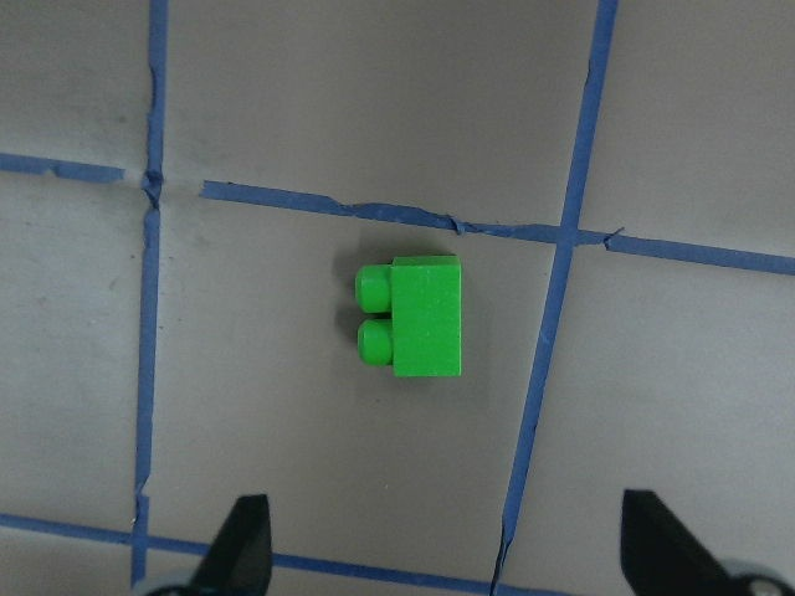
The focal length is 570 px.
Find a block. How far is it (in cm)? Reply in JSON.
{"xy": [415, 292], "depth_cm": 30.5}
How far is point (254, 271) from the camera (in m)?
0.339
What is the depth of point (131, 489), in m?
0.376
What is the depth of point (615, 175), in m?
0.319
